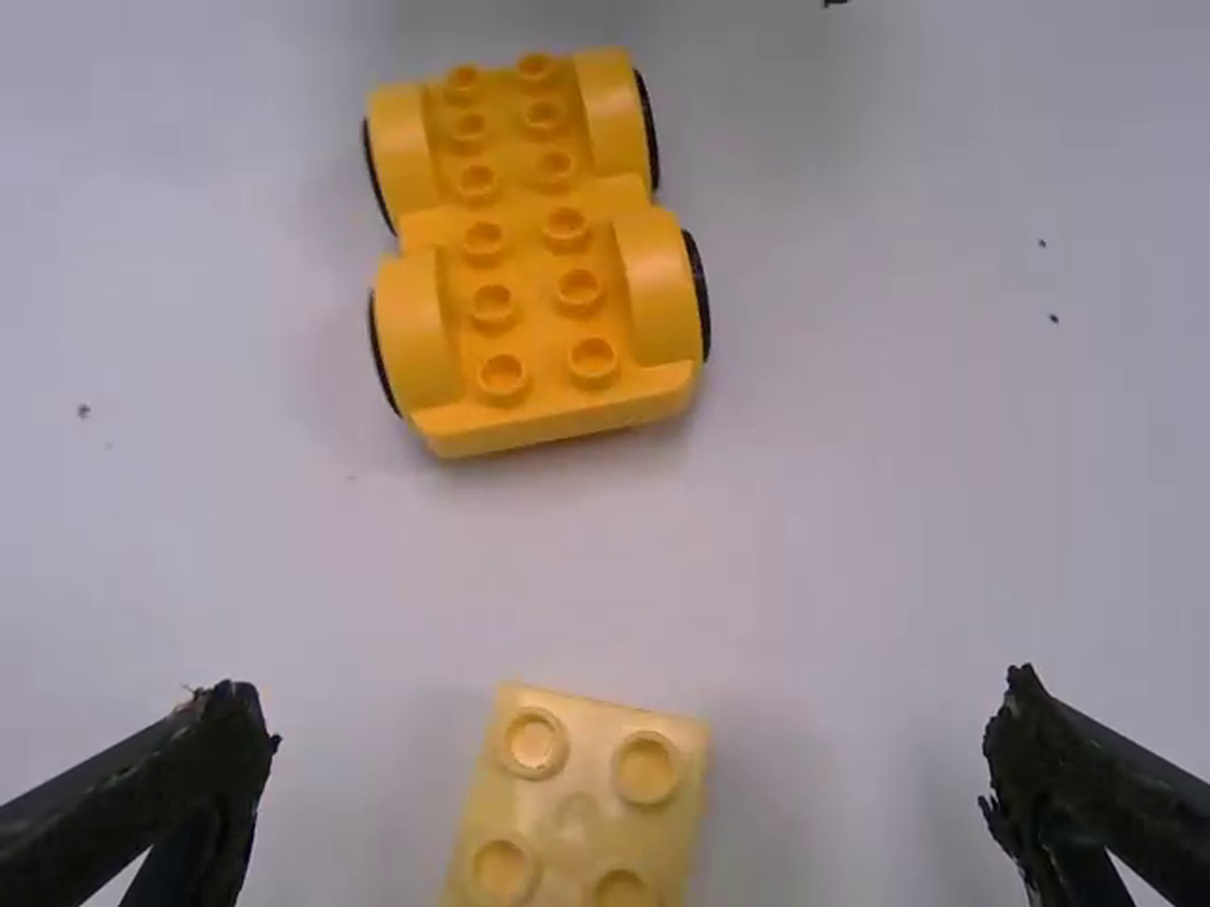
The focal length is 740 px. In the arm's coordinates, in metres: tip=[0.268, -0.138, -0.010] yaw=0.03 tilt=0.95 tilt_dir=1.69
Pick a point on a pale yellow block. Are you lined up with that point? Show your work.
Pale yellow block: pixel (577, 811)
Where the gripper would land if it went straight down: (634, 739)
Offset right in the image ≈ -0.008 m
Offset up in the image ≈ -0.009 m
Image right, in the arm's axes = (cos(yaw), sin(yaw)) = (cos(0.03), sin(0.03)) = (1.000, 0.030)
Image up, in the arm's axes = (-sin(yaw), cos(yaw)) = (-0.030, 1.000)
Move = offset right · image right + offset up · image up = -0.008 · (1.000, 0.030) + (-0.009) · (-0.030, 1.000) = (-0.008, -0.009) m
Goal = tip + move = (0.268, -0.138) + (-0.008, -0.009) = (0.260, -0.147) m
Distance to move = √((-0.008)² + (-0.009)²) = 0.012 m
Lined up (within 0.02 m)? 0.012 < 0.02, so yes
